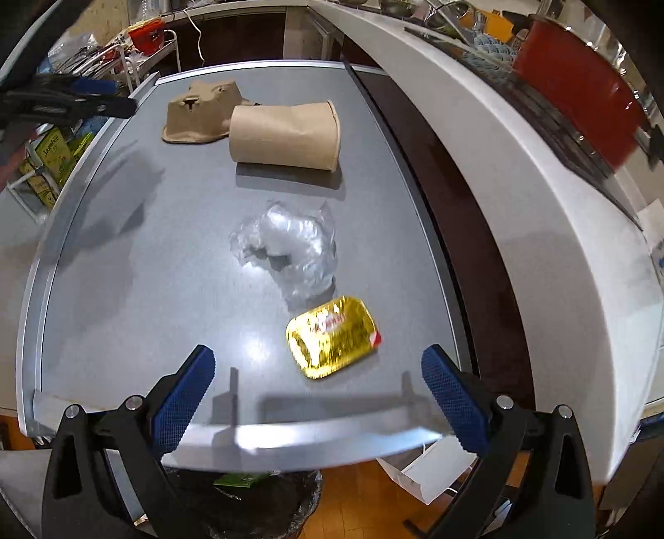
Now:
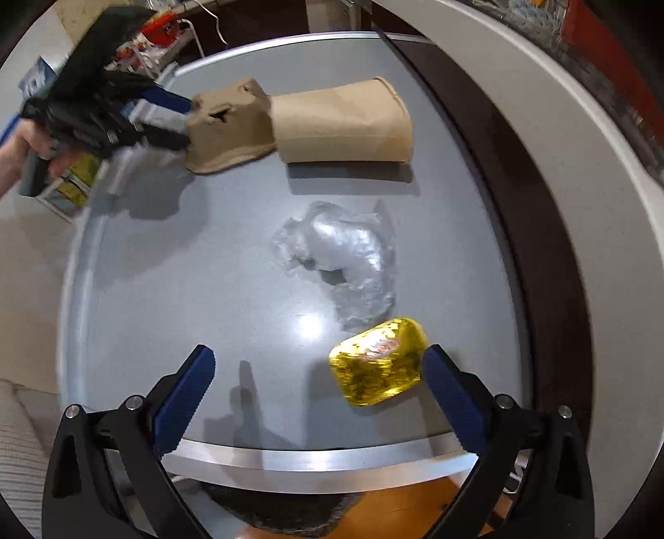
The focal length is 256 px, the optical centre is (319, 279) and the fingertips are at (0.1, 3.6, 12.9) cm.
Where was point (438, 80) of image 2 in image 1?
[387, 106]
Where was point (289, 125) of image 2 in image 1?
[242, 129]
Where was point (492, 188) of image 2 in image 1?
[425, 192]
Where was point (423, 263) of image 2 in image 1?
[358, 250]
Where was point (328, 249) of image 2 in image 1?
[279, 235]
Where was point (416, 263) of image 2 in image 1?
[352, 250]
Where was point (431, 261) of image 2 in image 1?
[365, 249]
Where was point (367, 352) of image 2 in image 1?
[318, 327]
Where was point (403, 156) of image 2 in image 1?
[329, 165]
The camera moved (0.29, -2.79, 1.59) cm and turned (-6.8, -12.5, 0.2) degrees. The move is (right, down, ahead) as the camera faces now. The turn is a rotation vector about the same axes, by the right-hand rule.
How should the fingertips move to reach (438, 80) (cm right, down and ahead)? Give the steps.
In image 1: (387, 106)
Lens distortion: too large to triangulate
Estimated depth ≈ 16.2 cm
Right of the camera ≈ 11.0 cm
Down from the camera ≈ -18.4 cm
From the fingertips = (right, down, depth) − fingertips = (11.0, -18.4, 16.2) − (0.1, 3.6, 12.9) = (10.9, -22.0, 3.3) cm
Between the fingers? no
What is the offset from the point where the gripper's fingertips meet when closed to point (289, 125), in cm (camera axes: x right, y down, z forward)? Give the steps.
In image 1: (242, 129)
Lens distortion: too large to triangulate
Estimated depth ≈ 11.9 cm
Right of the camera ≈ -1.6 cm
Down from the camera ≈ -8.3 cm
From the fingertips = (right, down, depth) − fingertips = (-1.6, -8.3, 11.9) − (0.1, 3.6, 12.9) = (-1.7, -11.9, -1.0) cm
Between the fingers? no
